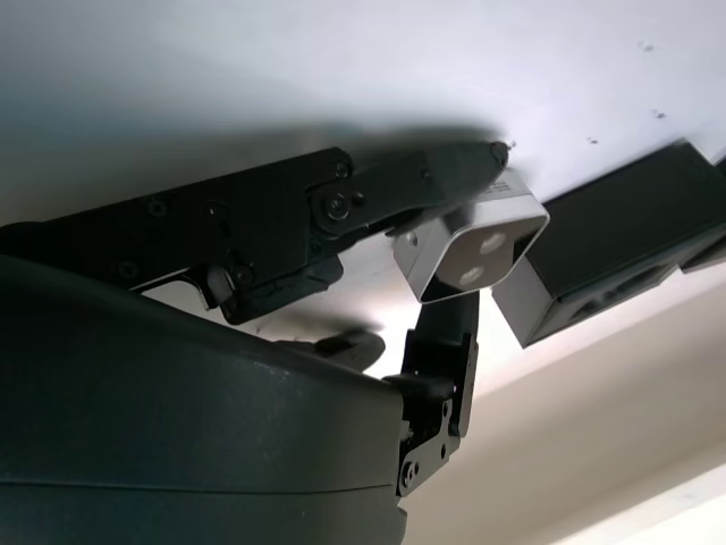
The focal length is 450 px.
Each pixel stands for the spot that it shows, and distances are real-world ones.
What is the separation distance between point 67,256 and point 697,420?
1.16 m

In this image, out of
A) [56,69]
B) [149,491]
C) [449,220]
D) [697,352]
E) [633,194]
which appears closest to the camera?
[149,491]

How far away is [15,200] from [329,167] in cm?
6.7

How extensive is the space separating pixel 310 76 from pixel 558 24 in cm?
6.3

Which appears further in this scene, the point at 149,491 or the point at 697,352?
the point at 697,352

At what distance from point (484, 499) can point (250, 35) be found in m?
1.03

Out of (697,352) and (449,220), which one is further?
(697,352)

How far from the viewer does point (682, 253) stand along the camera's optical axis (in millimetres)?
179

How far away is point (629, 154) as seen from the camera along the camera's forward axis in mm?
180

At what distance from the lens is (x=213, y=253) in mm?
77

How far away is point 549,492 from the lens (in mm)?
915

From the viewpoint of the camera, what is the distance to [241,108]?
0.10m

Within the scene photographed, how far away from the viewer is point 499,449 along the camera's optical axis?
0.96 metres

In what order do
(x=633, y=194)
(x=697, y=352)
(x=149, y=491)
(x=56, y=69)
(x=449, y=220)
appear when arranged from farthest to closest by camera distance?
(x=697, y=352) > (x=633, y=194) > (x=449, y=220) > (x=56, y=69) > (x=149, y=491)

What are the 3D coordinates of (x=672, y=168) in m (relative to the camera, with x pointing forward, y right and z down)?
(0.179, 0.121, -0.042)

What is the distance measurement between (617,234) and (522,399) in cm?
87.4

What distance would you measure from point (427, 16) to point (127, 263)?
0.08 metres

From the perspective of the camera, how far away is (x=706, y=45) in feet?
0.46

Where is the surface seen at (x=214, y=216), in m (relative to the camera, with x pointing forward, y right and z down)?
(0.077, -0.027, -0.010)

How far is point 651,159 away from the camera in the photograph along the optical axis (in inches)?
7.19

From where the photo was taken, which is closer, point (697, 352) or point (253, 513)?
point (253, 513)

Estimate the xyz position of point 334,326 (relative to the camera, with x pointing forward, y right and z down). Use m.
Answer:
(0.206, -0.018, 0.024)

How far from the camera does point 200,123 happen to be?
3.72 inches
